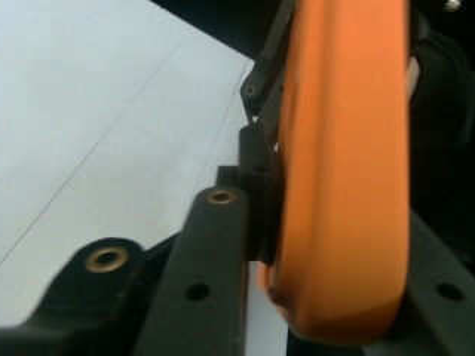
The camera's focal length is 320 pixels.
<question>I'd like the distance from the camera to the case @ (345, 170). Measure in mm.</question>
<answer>Relative to the camera, the case @ (345, 170) sits at a depth of 60 mm.</answer>
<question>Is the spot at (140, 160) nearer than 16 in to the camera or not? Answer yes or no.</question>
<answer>Yes.</answer>
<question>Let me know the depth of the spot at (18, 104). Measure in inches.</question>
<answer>From where the picture was taken, the spot at (18, 104) is about 10.6 in away.</answer>
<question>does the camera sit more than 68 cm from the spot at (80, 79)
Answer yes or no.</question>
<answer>No.</answer>
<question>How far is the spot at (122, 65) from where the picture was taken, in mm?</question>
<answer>The spot at (122, 65) sits 355 mm from the camera.</answer>
